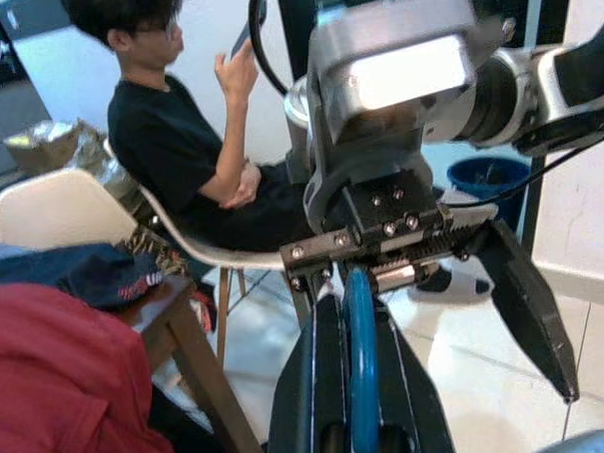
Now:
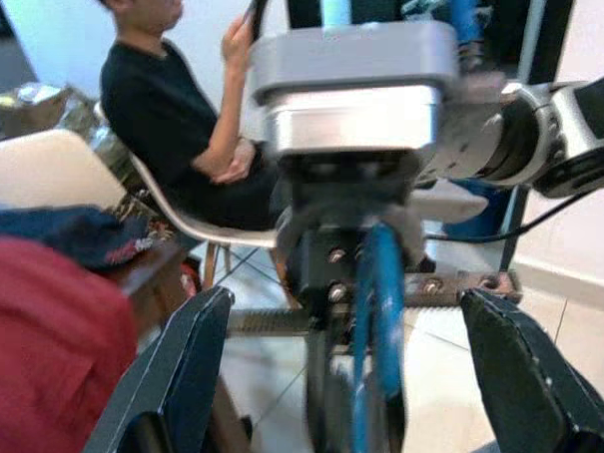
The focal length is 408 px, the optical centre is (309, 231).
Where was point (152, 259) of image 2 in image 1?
[163, 293]
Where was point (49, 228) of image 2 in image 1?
[61, 271]
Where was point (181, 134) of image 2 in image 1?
[187, 163]
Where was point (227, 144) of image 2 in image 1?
[233, 169]
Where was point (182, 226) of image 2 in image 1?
[193, 252]
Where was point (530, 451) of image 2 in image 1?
on the gripper
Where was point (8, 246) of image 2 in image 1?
[22, 292]
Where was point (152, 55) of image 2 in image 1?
[156, 89]
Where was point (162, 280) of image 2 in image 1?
[173, 313]
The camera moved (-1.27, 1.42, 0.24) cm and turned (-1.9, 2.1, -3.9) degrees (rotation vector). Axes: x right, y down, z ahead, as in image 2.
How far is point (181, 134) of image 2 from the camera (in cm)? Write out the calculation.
Match in image 1: (187, 163)
Lens distortion: small
Without the rotation = (187, 163) rotated by (1.9, -2.1, 3.9) degrees = (175, 139)
Parallax in x = 175 − 181 = -6 px, too small to triangulate
Depth ≈ 91.8 cm
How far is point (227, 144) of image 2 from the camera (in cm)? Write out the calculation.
Match in image 1: (233, 169)
Lens distortion: small
Without the rotation = (233, 169) rotated by (1.9, -2.1, 3.9) degrees = (222, 149)
Parallax in x = 222 − 227 = -5 px, too small to triangulate
Depth ≈ 92.7 cm
